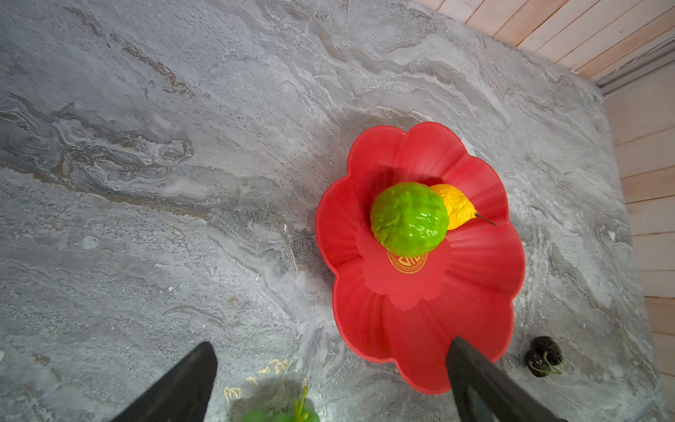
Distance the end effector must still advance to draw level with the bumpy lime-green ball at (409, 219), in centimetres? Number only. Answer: 13.2
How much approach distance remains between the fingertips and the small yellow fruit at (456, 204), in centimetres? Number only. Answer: 17.2
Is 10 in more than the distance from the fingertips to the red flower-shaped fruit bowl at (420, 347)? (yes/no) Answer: yes
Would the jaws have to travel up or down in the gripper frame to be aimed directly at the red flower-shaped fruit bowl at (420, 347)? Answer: down
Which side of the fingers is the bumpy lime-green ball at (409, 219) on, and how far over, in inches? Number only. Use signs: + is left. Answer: -2.9
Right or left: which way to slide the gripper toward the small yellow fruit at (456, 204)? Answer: right
